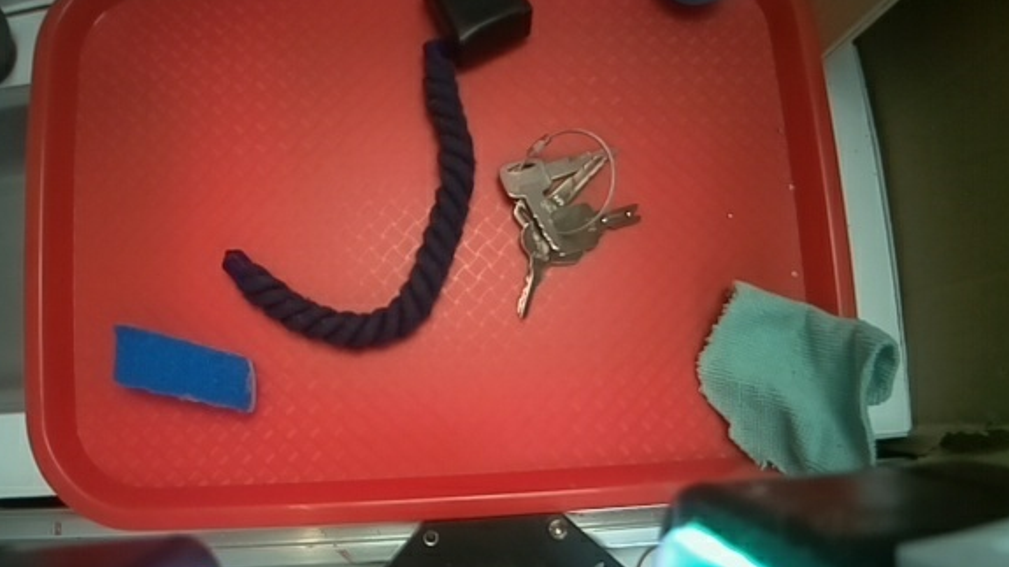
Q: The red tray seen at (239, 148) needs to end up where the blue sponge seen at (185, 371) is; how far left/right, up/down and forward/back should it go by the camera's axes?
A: Left 18 millimeters, then down 118 millimeters, then back 21 millimeters.
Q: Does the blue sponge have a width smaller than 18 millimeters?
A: No.
